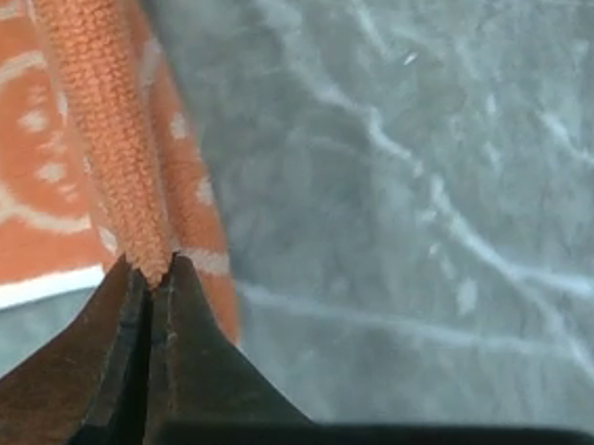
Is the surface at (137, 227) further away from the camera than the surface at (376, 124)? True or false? false
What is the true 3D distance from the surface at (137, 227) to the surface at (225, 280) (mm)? 85
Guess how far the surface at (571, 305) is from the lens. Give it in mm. 232
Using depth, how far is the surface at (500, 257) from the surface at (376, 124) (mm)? 48
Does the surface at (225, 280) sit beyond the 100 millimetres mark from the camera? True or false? true
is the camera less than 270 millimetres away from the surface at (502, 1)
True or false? true
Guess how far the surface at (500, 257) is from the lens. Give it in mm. 229
